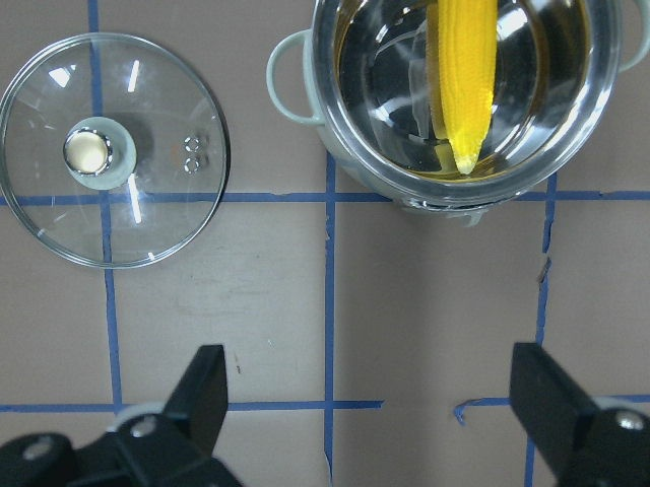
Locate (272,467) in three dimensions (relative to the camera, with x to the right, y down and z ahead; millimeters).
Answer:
(-70, 261, 549)

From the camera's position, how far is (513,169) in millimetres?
381

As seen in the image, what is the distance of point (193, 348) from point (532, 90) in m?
0.43

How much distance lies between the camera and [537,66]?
0.44 meters

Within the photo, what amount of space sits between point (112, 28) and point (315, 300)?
0.34 m

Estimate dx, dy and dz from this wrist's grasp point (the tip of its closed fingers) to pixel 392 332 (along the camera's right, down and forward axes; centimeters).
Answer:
(5.5, 6.2, 37.0)

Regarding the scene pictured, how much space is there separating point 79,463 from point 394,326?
1.482 feet

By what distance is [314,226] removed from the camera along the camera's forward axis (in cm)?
50.8

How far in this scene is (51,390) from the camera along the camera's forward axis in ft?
1.72

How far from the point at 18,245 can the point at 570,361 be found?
2.032 ft

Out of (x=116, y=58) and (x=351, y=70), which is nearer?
(x=351, y=70)

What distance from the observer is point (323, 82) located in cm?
35.5

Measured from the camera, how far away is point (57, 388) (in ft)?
1.72

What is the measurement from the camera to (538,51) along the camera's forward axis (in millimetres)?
433

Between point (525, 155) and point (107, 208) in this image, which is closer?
point (525, 155)

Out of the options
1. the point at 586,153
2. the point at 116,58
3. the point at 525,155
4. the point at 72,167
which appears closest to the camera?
the point at 525,155

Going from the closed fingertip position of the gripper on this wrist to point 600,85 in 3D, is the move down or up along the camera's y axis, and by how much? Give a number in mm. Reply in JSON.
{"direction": "up", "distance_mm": 160}

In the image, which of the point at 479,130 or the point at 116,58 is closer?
the point at 479,130

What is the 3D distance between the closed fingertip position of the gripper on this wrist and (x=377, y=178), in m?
0.23

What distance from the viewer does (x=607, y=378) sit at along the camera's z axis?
1.799 ft

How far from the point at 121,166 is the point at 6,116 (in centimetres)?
14.2

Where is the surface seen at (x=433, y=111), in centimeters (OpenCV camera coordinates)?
(9.4, -12.4, 44.9)

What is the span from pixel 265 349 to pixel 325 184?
19.4cm

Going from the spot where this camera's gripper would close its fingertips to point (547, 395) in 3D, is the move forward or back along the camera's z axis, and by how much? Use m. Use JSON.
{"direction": "back", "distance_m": 0.040}

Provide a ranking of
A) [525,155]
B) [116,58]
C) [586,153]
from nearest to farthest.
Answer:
[525,155], [116,58], [586,153]

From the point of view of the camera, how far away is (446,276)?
522 millimetres

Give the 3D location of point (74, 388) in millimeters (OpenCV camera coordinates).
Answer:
(-287, 162, 525)
